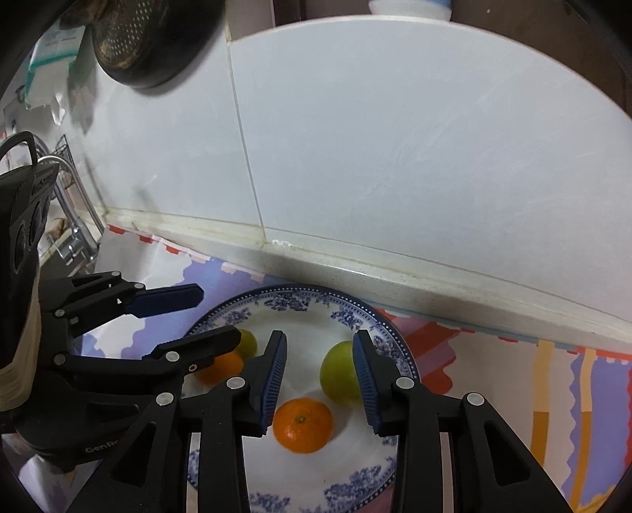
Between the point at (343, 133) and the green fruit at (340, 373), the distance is sixteen centimetres.
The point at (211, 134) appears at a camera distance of eighteen centimetres.
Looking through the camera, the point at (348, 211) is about nineteen centimetres away.
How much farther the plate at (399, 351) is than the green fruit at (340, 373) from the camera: four centimetres.
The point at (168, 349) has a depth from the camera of ten centimetres.
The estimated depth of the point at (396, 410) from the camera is seven centimetres.
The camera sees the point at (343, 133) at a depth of fifteen centimetres.
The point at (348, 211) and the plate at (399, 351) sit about twelve centimetres from each other.
